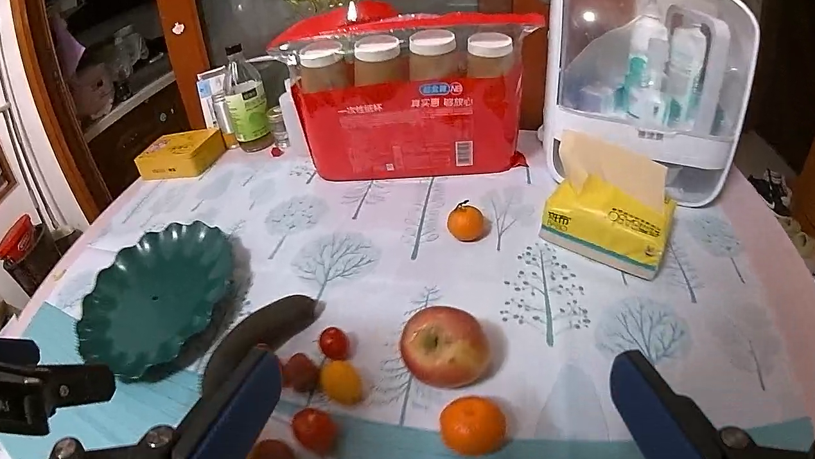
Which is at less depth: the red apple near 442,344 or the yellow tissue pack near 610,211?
the red apple

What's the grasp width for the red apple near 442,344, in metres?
roughly 0.066 m

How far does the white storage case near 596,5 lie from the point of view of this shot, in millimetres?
roughly 385 mm

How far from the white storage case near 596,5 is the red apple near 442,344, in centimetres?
roughly 41.3 cm

